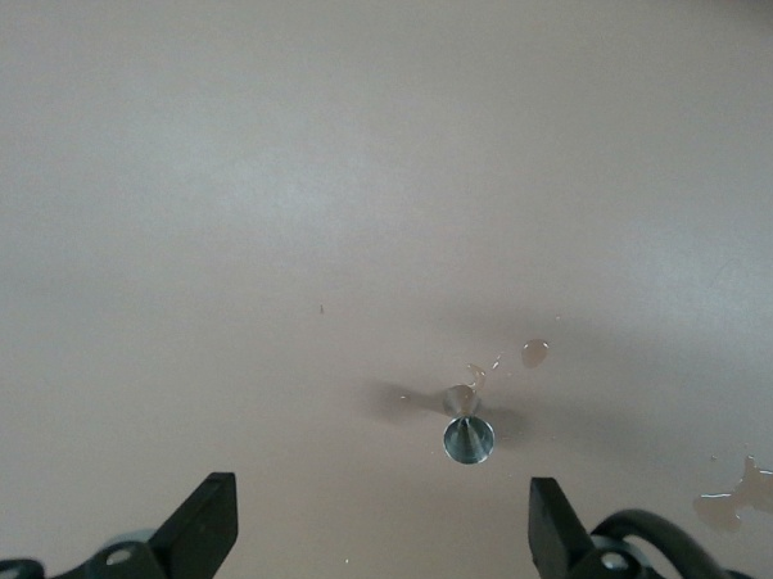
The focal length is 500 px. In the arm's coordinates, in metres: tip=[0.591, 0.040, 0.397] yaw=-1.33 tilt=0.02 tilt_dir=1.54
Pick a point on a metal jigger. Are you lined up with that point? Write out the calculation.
Metal jigger: at (469, 435)
Where the gripper would land: (414, 338)
Offset right in the image: about 0.055 m
Offset up in the image: about -0.083 m
Image right, in the arm's axes = (cos(yaw), sin(yaw)) = (cos(-1.33), sin(-1.33)) = (0.238, -0.971)
Image up, in the arm's axes = (-sin(yaw), cos(yaw)) = (0.971, 0.238)
Move = offset right * image right + offset up * image up = 0.055 * (0.238, -0.971) + (-0.083) * (0.971, 0.238) = (-0.068, -0.073) m
New position = tip + move = (0.591, 0.040) + (-0.068, -0.073) = (0.523, -0.033) m
Length of the move = sqrt((-0.068)^2 + (-0.073)^2) = 0.100 m
Lined up (within 0.02 m)? 0.100 >= 0.02, so no
